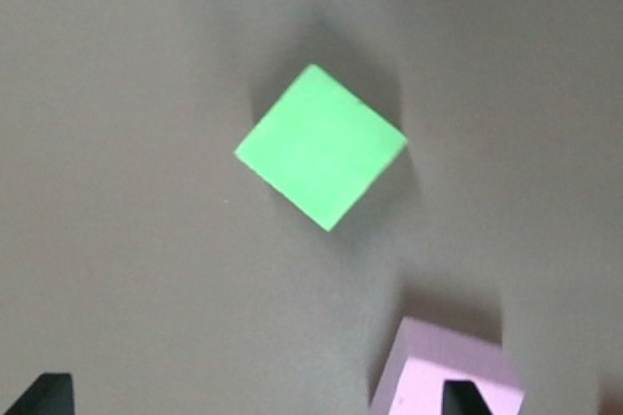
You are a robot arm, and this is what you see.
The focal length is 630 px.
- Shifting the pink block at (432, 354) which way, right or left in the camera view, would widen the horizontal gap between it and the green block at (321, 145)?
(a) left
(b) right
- b
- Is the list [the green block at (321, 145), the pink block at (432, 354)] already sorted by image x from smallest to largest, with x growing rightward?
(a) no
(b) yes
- b
